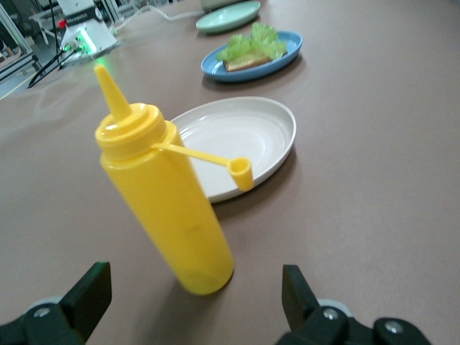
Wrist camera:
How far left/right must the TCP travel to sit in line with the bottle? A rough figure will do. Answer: Left by 24 millimetres.
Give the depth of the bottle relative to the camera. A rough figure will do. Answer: 160 millimetres.
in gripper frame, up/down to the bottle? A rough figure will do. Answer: Up by 51 millimetres.
